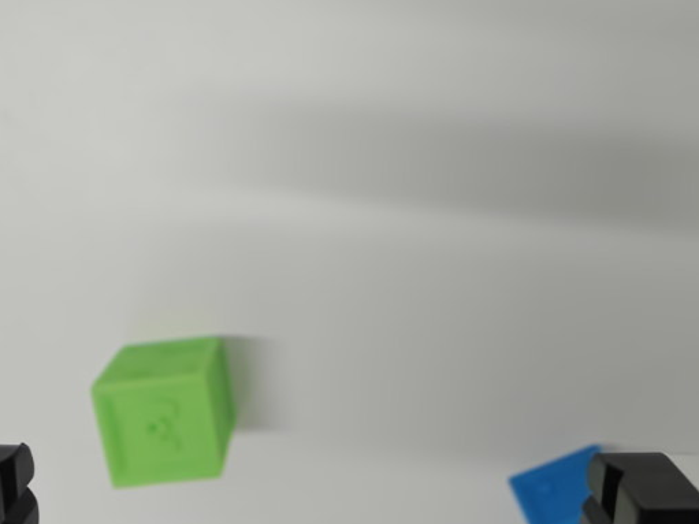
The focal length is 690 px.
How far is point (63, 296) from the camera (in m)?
0.37
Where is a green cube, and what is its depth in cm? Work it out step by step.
Pixel: (163, 394)
Edge pixels: (156, 343), (172, 481)
Size in pixels = √((172 − 156)² + (481 − 343)²) = 139 px
Actual size ≈ 7.2 cm
Distance from the camera = focal length × actual size / size in pixels = 690 × 7.2 / 139 = 35.7 cm
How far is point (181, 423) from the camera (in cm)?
32.9
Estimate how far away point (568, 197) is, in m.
0.35
